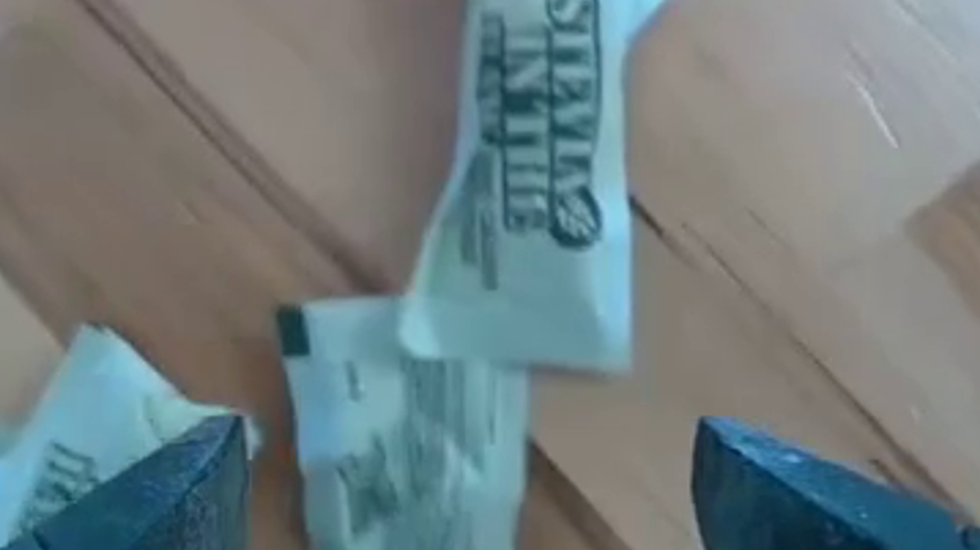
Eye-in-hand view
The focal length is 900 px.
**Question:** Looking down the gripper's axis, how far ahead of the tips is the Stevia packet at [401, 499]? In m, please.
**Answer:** 0.014 metres

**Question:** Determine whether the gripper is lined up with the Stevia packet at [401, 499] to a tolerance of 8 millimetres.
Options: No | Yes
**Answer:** No

